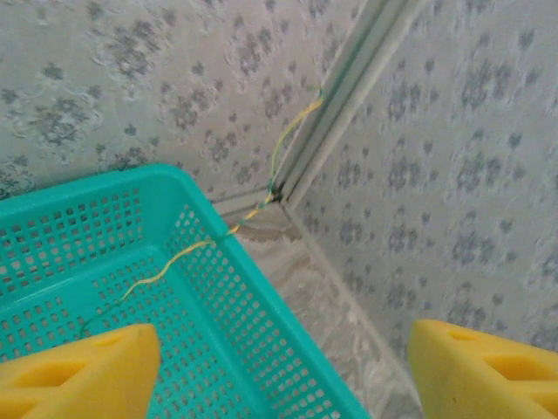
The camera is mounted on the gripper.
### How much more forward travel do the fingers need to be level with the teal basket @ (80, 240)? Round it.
23 cm

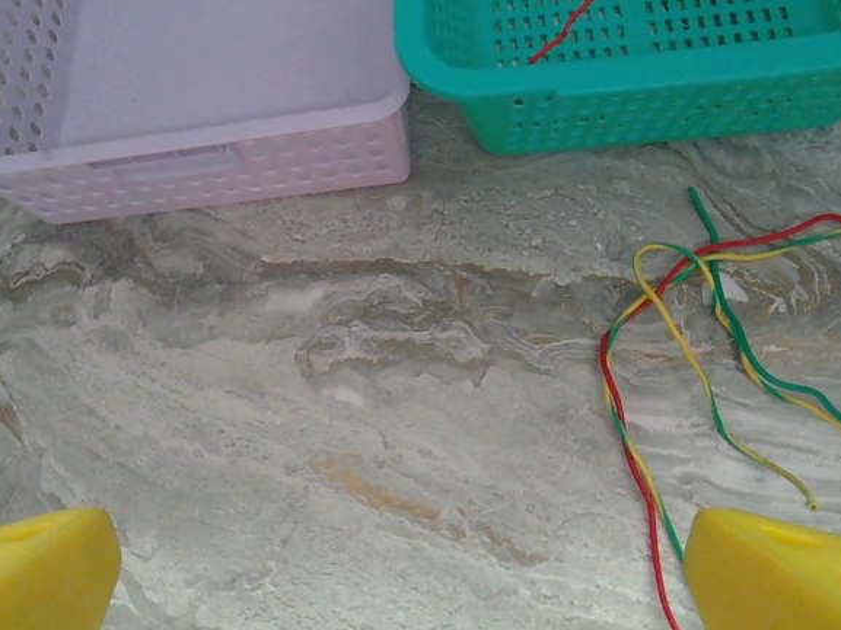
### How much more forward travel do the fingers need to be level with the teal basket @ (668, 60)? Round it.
17 cm

